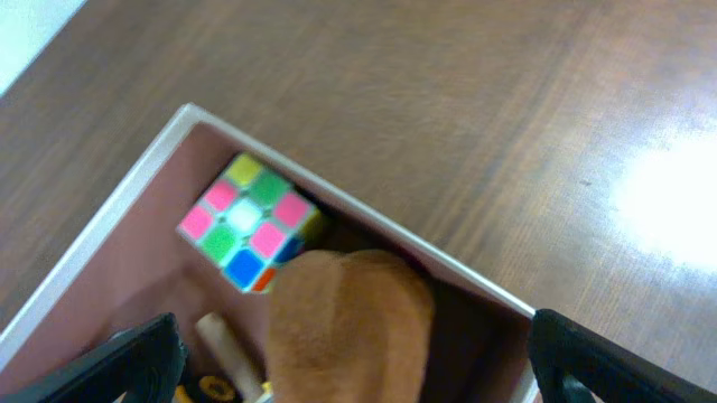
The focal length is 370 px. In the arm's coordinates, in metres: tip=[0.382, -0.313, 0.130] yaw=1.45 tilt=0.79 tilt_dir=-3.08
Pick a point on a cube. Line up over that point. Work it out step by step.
Cube: at (252, 223)
Spot straight below the gripper: (379, 328)
Gap right in the picture ≈ -0.070 m
Gap up in the picture ≈ 0.052 m
Picture right, in the arm's axes = (cos(yaw), sin(yaw)) = (cos(1.45), sin(1.45)) = (0.121, 0.993)
Picture up, in the arm's axes = (-sin(yaw), cos(yaw)) = (-0.993, 0.121)
Move = gap right * picture right + gap up * picture up = -0.070 * (0.121, 0.993) + 0.052 * (-0.993, 0.121) = (-0.060, -0.063) m
New position = tip + move = (0.382, -0.313) + (-0.060, -0.063) = (0.322, -0.376) m
Length of the move = sqrt((-0.060)^2 + (-0.063)^2) = 0.087 m
Already lined up (within 0.02 m)? 0.087 >= 0.02, so no
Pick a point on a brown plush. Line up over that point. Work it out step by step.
Brown plush: at (352, 300)
Spot straight below the gripper: (379, 328)
Gap right in the picture ≈ -0.011 m
Gap up in the picture ≈ 0.011 m
Picture right, in the arm's axes = (cos(yaw), sin(yaw)) = (cos(1.45), sin(1.45)) = (0.121, 0.993)
Picture up, in the arm's axes = (-sin(yaw), cos(yaw)) = (-0.993, 0.121)
Move = gap right * picture right + gap up * picture up = -0.011 * (0.121, 0.993) + 0.011 * (-0.993, 0.121) = (-0.012, -0.010) m
New position = tip + move = (0.382, -0.313) + (-0.012, -0.010) = (0.370, -0.323) m
Length of the move = sqrt((-0.012)^2 + (-0.010)^2) = 0.016 m
Already lined up (within 0.02 m)? 0.016 < 0.02, so yes
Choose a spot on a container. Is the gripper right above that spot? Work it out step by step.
Container: at (130, 273)
Spot straight below the gripper: (379, 328)
Gap right in the picture ≈ -0.145 m
Gap up in the picture ≈ 0.027 m
Picture right, in the arm's axes = (cos(yaw), sin(yaw)) = (cos(1.45), sin(1.45)) = (0.121, 0.993)
Picture up, in the arm's axes = (-sin(yaw), cos(yaw)) = (-0.993, 0.121)
Move = gap right * picture right + gap up * picture up = -0.145 * (0.121, 0.993) + 0.027 * (-0.993, 0.121) = (-0.044, -0.141) m
New position = tip + move = (0.382, -0.313) + (-0.044, -0.141) = (0.338, -0.454) m
Length of the move = sqrt((-0.044)^2 + (-0.141)^2) = 0.148 m
Lined up (within 0.02 m)? 0.148 >= 0.02, so no
